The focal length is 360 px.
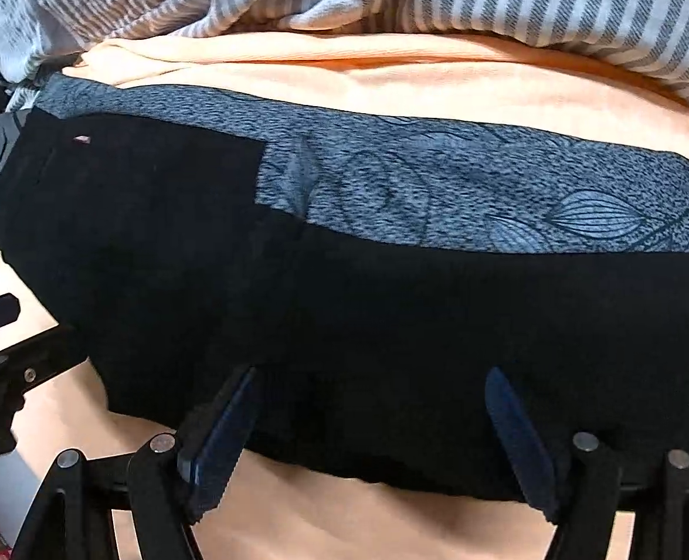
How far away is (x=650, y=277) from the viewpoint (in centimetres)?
11.6

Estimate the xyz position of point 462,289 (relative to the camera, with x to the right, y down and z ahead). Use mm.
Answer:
(48, 4, 143)

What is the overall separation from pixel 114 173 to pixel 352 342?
0.197m

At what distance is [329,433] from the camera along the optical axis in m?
0.147

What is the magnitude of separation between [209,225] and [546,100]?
0.206 m

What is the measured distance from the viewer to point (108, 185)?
0.204 m

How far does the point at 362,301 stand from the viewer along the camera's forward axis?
156 mm

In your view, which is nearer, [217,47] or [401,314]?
[401,314]

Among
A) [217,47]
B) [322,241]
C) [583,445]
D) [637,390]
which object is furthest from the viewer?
[217,47]

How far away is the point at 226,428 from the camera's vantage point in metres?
0.089

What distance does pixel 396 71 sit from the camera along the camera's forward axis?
0.667ft

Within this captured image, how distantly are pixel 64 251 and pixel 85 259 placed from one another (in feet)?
0.087

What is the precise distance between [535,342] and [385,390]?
64 mm

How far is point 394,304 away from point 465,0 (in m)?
0.171

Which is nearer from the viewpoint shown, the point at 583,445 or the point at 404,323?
the point at 583,445

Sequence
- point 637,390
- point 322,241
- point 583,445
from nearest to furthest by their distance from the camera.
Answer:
point 583,445 < point 637,390 < point 322,241

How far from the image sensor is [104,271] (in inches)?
7.51

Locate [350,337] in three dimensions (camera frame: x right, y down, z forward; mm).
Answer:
(2, 25, 154)

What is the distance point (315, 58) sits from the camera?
0.211m

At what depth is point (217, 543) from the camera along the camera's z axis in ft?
0.476

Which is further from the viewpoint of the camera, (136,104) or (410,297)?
(136,104)

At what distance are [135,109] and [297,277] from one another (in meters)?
0.184

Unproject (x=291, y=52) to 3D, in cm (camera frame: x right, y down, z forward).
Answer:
(-4.0, -15.5, 21.1)
